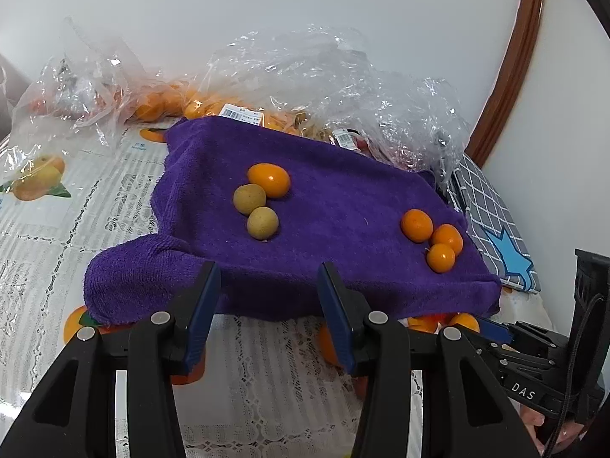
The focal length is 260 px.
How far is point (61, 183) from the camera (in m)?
0.18
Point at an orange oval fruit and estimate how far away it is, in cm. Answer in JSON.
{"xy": [445, 233], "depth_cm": 25.0}
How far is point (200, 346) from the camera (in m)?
0.08
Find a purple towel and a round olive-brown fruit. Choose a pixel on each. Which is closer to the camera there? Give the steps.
Purple towel: at (342, 210), depth ≈ 27.3 cm
Round olive-brown fruit: at (248, 197), depth ≈ 20.8 cm
Depths: 20.8 < 27.3
Closer to the camera: round olive-brown fruit
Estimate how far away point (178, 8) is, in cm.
30.7
